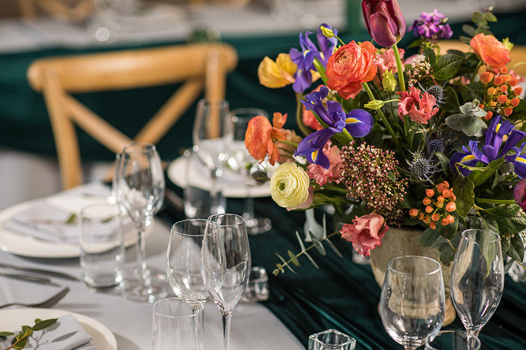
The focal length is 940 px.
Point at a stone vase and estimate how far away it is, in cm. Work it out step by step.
Location: (409, 247)
Opposite edges: (384, 237), (456, 314)
Size in pixels = √((456 − 384)² + (314 − 237)²) = 105 px
Real size ≈ 13.2 cm
Depth = focal length × real size ÷ size in pixels = 940 × 13.2 ÷ 105 = 118.2 cm
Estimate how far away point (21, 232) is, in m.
1.455
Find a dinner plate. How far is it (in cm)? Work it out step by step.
Location: (205, 182)
Opposite edges: (168, 168), (269, 193)
Size in pixels = √((269 − 168)² + (193 − 168)²) = 104 px
Real size ≈ 18.2 cm
Depth = focal length × real size ÷ size in pixels = 940 × 18.2 ÷ 104 = 164.5 cm
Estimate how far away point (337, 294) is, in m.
1.315
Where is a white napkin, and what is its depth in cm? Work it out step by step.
Location: (45, 222)
Opposite edges: (11, 217), (78, 229)
Size in pixels = √((78 − 11)² + (229 − 217)²) = 68 px
Real size ≈ 10.7 cm
Depth = focal length × real size ÷ size in pixels = 940 × 10.7 ÷ 68 = 147.9 cm
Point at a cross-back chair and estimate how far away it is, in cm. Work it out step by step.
Location: (125, 76)
Opposite edges: (49, 115), (236, 58)
Size in pixels = √((236 − 49)² + (115 − 58)²) = 195 px
Real size ≈ 41.7 cm
Depth = focal length × real size ÷ size in pixels = 940 × 41.7 ÷ 195 = 201.0 cm
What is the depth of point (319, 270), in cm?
137.4
